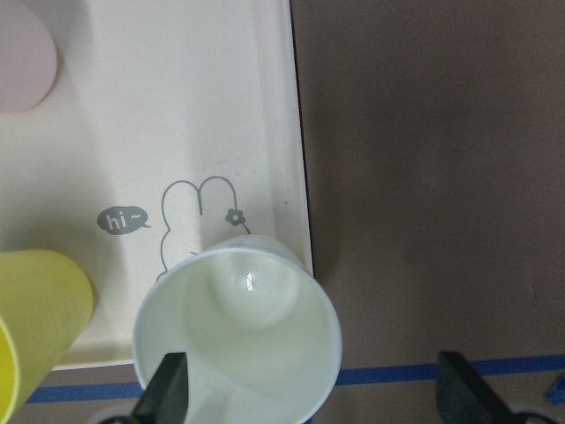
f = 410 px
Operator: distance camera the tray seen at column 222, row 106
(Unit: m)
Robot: 0.220 m
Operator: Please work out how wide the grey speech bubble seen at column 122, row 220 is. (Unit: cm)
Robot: 1.6 cm
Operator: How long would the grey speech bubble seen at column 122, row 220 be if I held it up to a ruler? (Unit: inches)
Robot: 1.1 in
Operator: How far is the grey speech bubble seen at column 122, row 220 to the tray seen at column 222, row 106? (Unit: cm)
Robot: 8.4 cm
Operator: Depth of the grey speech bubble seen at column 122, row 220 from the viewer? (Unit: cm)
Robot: 22.9 cm
